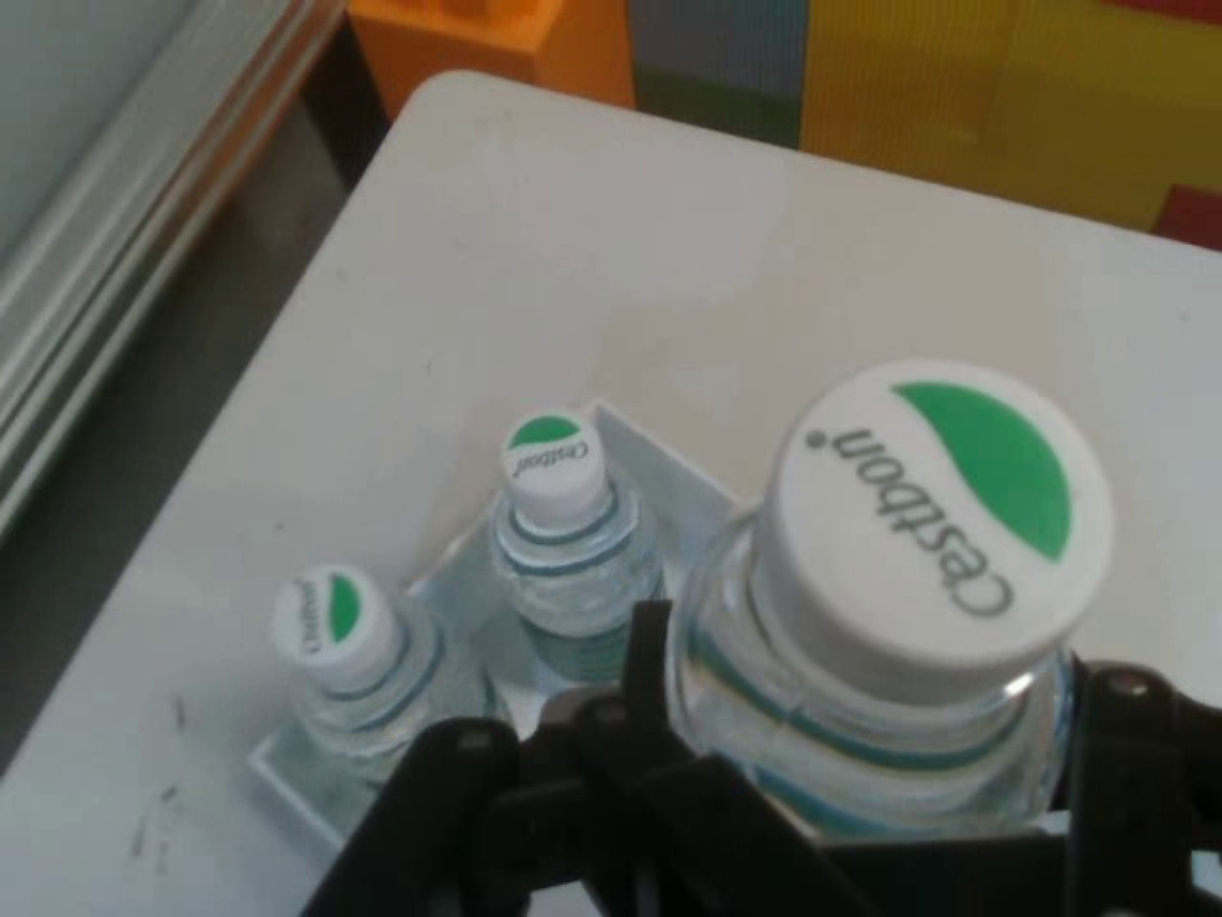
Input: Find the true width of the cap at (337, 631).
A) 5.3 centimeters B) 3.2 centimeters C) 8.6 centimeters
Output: B)
